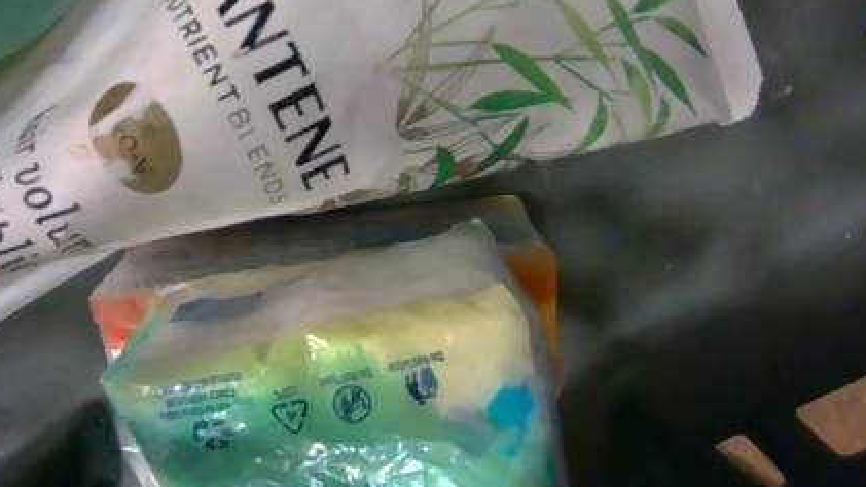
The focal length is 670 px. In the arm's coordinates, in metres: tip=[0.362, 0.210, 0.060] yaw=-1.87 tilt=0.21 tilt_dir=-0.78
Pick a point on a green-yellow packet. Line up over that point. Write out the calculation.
Green-yellow packet: pixel (348, 403)
Where the gripper would land: (361, 435)
Error right in the picture: about -0.003 m
Error up in the picture: about 0.016 m
Picture right, in the arm's axes = (cos(yaw), sin(yaw)) = (cos(-1.87), sin(-1.87)) = (-0.295, -0.956)
Picture up, in the arm's axes = (-sin(yaw), cos(yaw)) = (0.956, -0.295)
Move = error right * picture right + error up * picture up = -0.003 * (-0.295, -0.956) + 0.016 * (0.956, -0.295) = (0.016, -0.002) m
Target = tip + move = (0.362, 0.210) + (0.016, -0.002) = (0.378, 0.208) m
Length of the move = sqrt(0.016^2 + (-0.002)^2) = 0.016 m
Lined up before the move (within 0.02 m)? 0.016 < 0.02, so yes
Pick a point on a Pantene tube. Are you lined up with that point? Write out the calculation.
Pantene tube: pixel (328, 56)
Where the gripper would land: (361, 435)
Error right in the picture: about -0.005 m
Error up in the picture: about 0.053 m
Picture right, in the arm's axes = (cos(yaw), sin(yaw)) = (cos(-1.87), sin(-1.87)) = (-0.295, -0.956)
Picture up, in the arm's axes = (-sin(yaw), cos(yaw)) = (0.956, -0.295)
Move = error right * picture right + error up * picture up = -0.005 * (-0.295, -0.956) + 0.053 * (0.956, -0.295) = (0.052, -0.011) m
Target = tip + move = (0.362, 0.210) + (0.052, -0.011) = (0.414, 0.199) m
Length of the move = sqrt(0.052^2 + (-0.011)^2) = 0.053 m
Lined up (within 0.02 m)? 0.053 >= 0.02, so no
